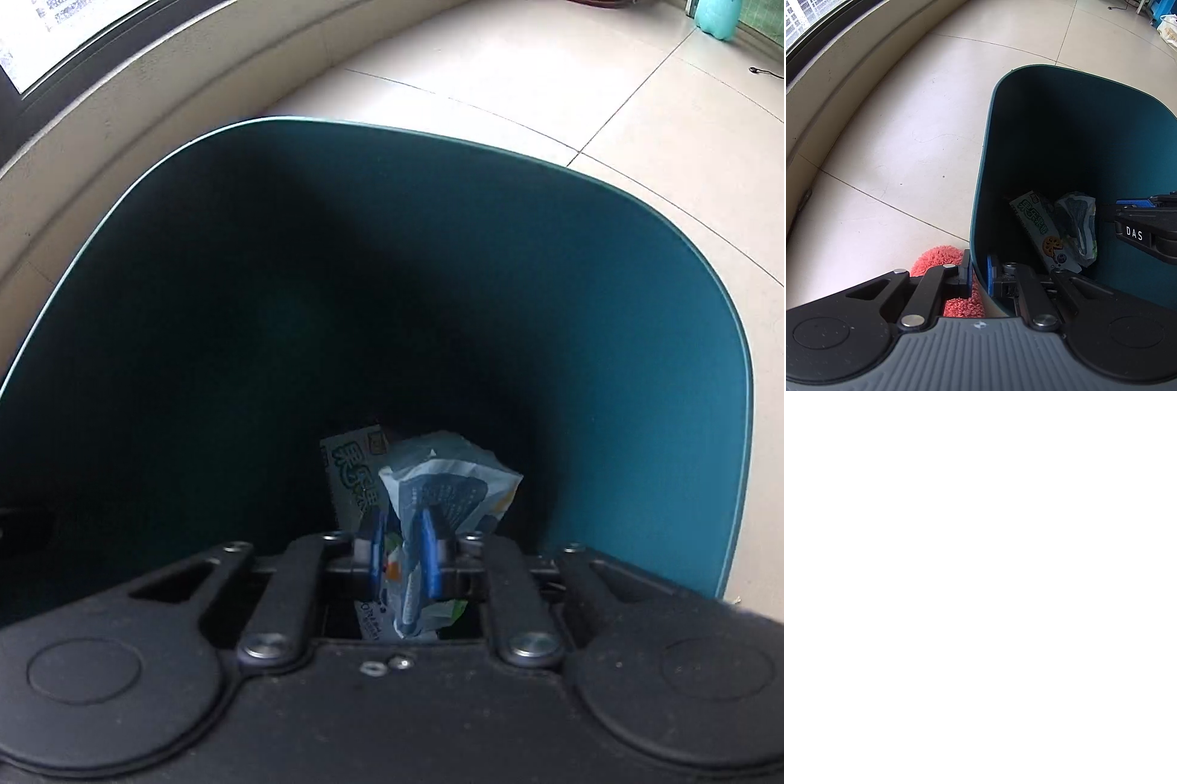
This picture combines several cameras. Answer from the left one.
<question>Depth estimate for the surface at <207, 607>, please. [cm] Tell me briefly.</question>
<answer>6.4cm.</answer>
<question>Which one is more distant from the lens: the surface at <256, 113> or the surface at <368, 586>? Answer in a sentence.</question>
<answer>My answer is the surface at <256, 113>.</answer>
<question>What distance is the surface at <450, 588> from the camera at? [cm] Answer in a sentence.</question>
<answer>The depth is 9.3cm.</answer>
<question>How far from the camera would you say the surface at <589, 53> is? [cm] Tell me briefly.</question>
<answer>54.6cm from the camera.</answer>
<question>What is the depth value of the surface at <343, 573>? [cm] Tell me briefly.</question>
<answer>9.2cm, roughly.</answer>
